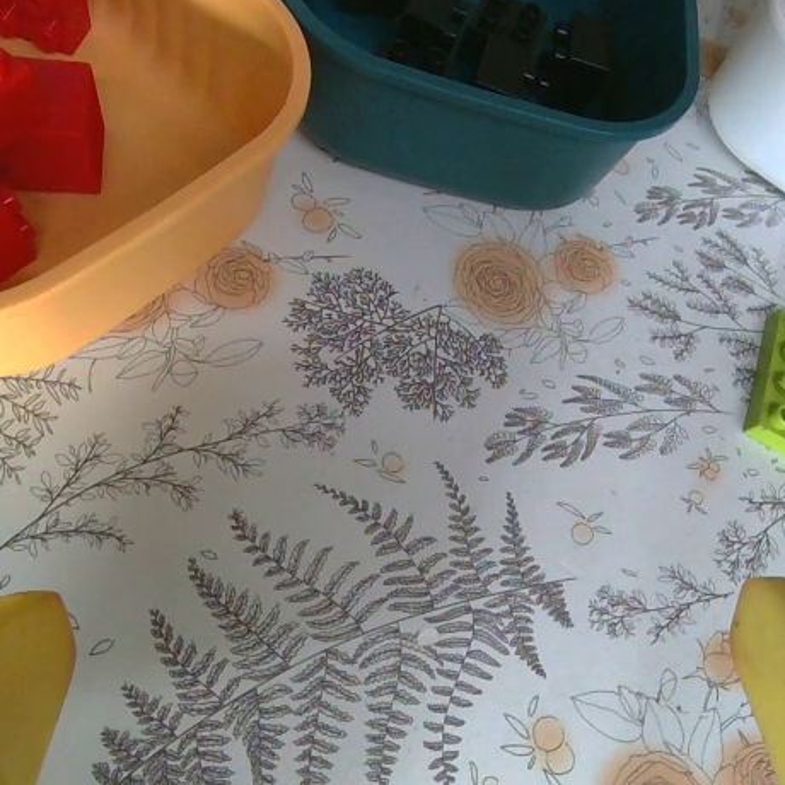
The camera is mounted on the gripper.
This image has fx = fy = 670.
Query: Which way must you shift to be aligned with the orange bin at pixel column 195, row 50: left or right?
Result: Left.
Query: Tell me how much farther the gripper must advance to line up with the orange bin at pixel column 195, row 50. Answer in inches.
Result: 8.4 in.
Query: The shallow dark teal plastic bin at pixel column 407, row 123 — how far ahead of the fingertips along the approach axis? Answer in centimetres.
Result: 18.6 cm.
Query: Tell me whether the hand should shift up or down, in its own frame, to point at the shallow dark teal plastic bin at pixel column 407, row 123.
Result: Up.
